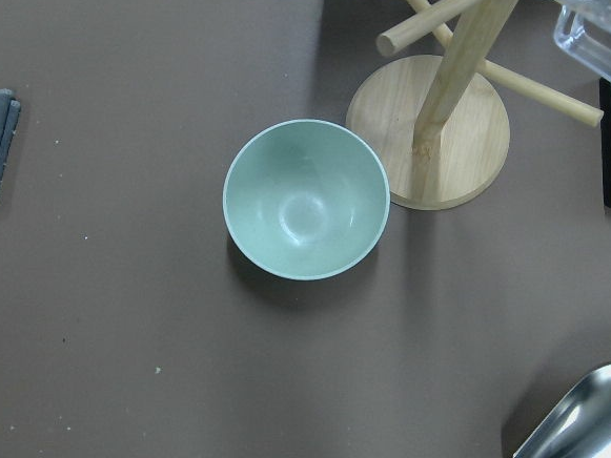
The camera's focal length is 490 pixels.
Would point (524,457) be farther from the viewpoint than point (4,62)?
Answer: nope
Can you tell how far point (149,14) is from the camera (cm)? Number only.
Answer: 49.8
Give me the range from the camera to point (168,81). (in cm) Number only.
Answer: 48.2
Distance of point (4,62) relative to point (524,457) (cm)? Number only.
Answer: 60.5
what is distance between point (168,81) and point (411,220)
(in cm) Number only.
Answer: 27.4
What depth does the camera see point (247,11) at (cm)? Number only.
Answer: 49.4
